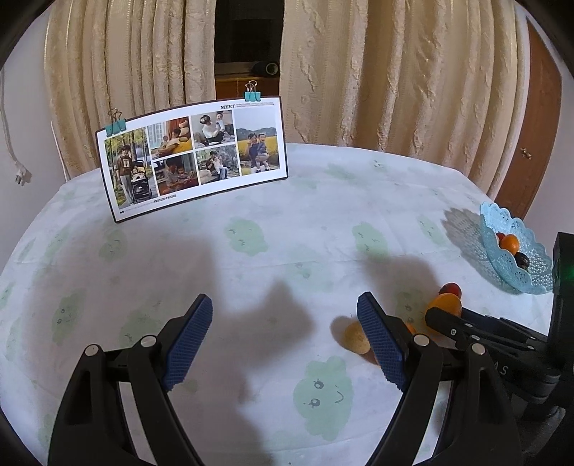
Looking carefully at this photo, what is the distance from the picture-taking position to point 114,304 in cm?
17.0

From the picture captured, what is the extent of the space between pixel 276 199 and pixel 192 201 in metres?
0.128

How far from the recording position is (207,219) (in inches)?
11.02

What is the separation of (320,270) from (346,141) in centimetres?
51.6

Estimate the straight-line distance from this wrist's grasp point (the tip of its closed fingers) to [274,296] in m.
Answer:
0.074

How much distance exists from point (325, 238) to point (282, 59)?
0.492 metres

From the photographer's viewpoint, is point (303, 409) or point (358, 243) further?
point (358, 243)

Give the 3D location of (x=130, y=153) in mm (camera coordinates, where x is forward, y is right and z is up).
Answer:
(241, -220, 118)

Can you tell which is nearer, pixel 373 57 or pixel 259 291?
pixel 259 291

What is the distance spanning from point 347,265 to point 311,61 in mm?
602

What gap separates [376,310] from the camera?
9.3 cm

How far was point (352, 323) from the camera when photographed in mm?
166

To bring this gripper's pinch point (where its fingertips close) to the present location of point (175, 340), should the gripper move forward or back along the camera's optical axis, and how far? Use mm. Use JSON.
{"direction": "back", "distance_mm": 59}

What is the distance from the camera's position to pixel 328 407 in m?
0.125

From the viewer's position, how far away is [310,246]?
0.253 metres

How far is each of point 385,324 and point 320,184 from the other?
12.26 inches

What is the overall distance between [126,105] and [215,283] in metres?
0.634

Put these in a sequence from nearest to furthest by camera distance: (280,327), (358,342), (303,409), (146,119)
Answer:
(303,409) → (358,342) → (280,327) → (146,119)

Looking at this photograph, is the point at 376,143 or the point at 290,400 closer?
the point at 290,400

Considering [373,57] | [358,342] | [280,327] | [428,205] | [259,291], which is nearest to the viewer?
[358,342]

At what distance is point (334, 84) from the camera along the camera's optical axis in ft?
1.677

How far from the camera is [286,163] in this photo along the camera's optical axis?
0.364 metres

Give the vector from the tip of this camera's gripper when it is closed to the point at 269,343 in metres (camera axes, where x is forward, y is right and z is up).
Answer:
(0.034, -0.012, -0.053)

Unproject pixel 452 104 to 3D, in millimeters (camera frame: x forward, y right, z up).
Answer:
(566, 670, 525)

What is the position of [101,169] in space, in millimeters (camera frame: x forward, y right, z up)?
(225, -265, 98)

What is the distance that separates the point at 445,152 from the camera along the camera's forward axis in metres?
0.697

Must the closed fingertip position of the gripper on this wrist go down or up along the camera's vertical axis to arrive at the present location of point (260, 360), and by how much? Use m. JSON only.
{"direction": "down", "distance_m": 0.063}
